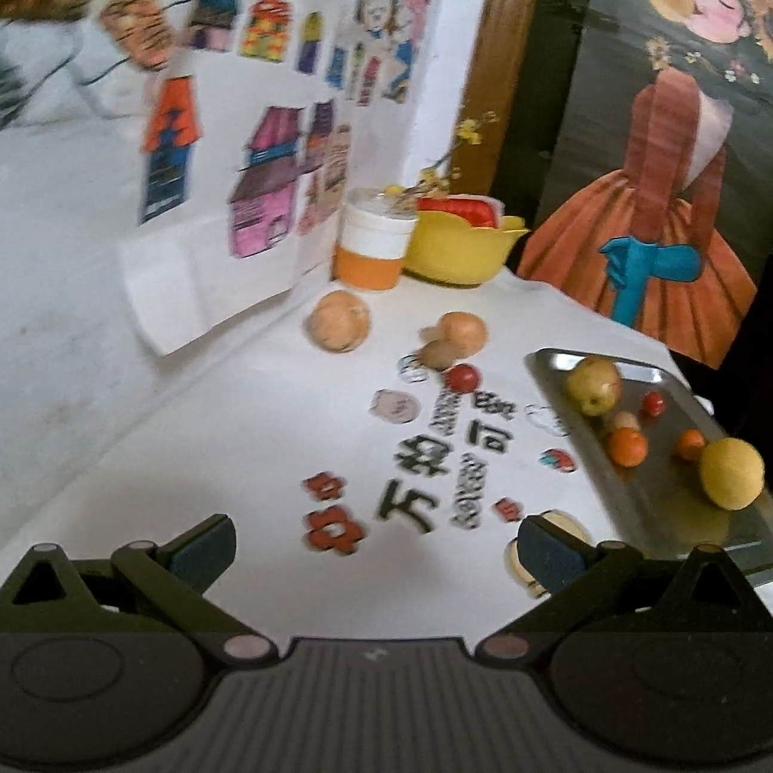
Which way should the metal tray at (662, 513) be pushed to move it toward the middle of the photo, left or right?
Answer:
left
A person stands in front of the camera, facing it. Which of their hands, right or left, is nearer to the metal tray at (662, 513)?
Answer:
left
